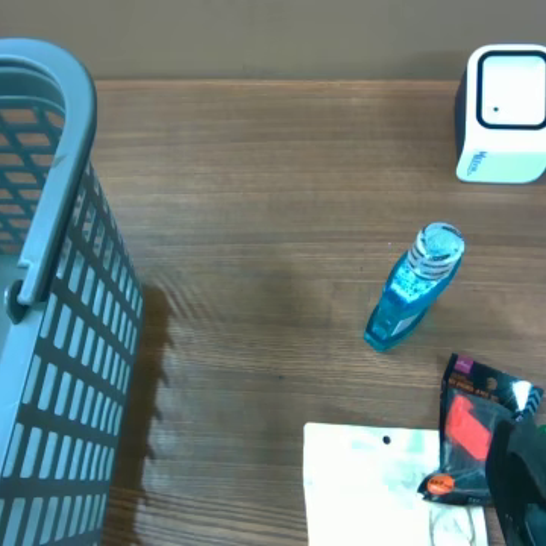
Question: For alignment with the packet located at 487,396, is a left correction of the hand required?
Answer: No

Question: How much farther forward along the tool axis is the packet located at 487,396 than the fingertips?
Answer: 0.28 metres

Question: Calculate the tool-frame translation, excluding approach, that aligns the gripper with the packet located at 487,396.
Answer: Right 0.22 metres and down 0.22 metres

